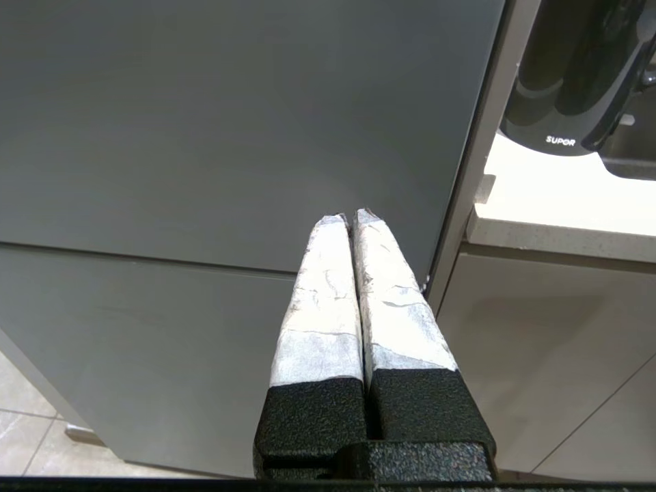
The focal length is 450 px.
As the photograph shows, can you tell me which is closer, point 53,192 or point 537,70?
point 53,192

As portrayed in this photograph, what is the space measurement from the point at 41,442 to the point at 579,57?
135.1cm

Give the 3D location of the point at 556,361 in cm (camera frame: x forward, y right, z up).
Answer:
(65.6, 33.2, -16.9)

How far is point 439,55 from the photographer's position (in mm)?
290

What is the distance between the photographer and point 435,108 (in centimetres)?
31.5

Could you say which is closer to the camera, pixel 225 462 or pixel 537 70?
pixel 537 70

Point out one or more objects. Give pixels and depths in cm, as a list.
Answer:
- grey fridge door (178, 137): 33.3 cm

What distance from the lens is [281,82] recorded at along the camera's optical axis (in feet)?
0.99

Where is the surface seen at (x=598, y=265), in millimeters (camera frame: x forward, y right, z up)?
(515, 306, -22)

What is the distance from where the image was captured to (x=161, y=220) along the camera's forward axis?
0.39 meters

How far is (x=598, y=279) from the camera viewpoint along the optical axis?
0.53 m

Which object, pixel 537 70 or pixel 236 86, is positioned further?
pixel 537 70

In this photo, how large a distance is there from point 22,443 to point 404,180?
4.045ft

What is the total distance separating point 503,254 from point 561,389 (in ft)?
1.11

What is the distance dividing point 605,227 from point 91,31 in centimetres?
50.7

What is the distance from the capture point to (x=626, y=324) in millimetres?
586

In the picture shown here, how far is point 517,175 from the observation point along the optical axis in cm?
53.7

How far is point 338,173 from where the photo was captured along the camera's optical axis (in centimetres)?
35.4
